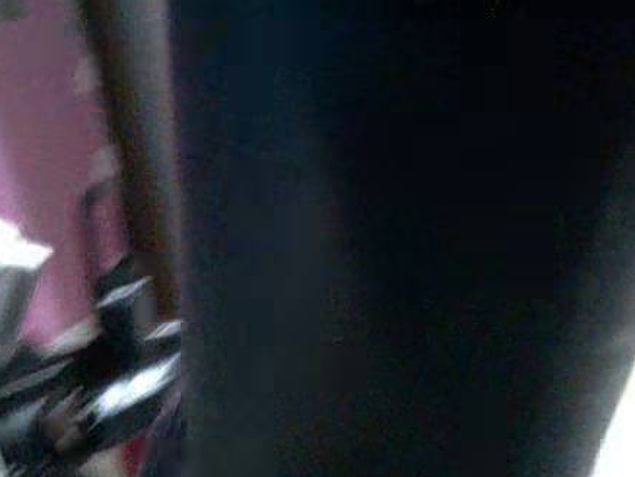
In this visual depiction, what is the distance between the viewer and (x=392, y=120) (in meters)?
0.053

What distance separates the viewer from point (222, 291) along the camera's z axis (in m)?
0.057

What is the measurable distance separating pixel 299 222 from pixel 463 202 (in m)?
0.015

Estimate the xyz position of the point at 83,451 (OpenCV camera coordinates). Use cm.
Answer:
(-8.7, 7.9, 21.2)

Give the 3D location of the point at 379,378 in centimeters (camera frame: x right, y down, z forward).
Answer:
(0.6, 1.3, 5.6)

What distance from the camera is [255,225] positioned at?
0.179 ft

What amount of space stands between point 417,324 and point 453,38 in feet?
0.082

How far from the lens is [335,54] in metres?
0.052

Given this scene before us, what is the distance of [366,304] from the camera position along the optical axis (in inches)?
2.17

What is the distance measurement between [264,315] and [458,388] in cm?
1.9

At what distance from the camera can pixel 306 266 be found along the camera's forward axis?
0.055 m

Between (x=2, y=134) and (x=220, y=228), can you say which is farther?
(x=2, y=134)

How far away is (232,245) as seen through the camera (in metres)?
0.055

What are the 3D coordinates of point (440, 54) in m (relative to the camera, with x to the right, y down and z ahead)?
(0.010, -0.015, 0.052)

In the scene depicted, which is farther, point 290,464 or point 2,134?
point 2,134

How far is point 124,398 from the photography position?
221 millimetres

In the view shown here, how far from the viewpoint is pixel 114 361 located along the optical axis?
227 mm

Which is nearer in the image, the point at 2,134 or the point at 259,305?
the point at 259,305
